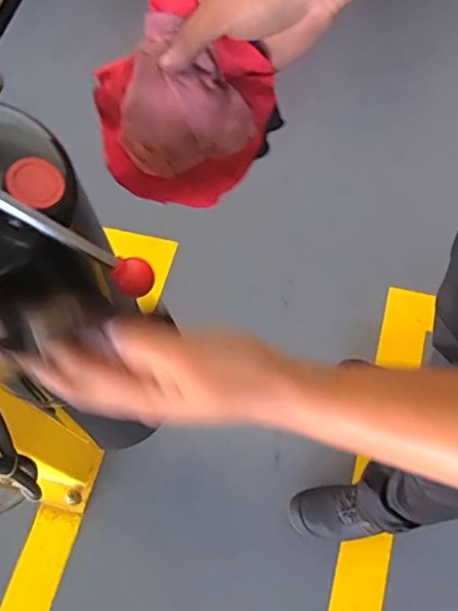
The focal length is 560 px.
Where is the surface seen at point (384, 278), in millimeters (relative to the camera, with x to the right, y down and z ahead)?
(408, -69, 1457)

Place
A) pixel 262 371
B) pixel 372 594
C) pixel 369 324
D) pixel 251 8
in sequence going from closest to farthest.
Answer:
pixel 262 371, pixel 251 8, pixel 372 594, pixel 369 324

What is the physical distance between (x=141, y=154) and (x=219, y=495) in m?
0.960

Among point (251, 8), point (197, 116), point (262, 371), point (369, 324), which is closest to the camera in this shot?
point (262, 371)

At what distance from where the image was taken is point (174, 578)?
3.902 ft

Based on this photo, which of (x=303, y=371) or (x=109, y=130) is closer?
(x=303, y=371)

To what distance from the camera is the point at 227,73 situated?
47.1 cm

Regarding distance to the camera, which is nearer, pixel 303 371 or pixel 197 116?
pixel 303 371

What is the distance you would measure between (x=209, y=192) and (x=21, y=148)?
15.9cm

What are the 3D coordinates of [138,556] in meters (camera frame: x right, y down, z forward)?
(-0.199, 0.551, 1.205)

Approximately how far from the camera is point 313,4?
0.425m

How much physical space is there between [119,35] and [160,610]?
206.5cm

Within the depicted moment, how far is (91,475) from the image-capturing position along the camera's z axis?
4.100 ft

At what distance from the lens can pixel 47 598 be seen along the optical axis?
115.6 centimetres

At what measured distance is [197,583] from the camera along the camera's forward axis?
118.3cm

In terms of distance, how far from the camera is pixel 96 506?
4.045 ft

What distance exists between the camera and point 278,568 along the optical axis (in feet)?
3.849

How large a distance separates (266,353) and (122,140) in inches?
9.12

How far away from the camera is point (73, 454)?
1.232m

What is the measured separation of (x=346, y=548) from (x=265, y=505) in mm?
194

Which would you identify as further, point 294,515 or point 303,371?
point 294,515

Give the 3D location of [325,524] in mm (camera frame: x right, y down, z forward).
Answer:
(206, 464, 1164)

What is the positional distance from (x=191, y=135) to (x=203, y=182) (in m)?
0.041
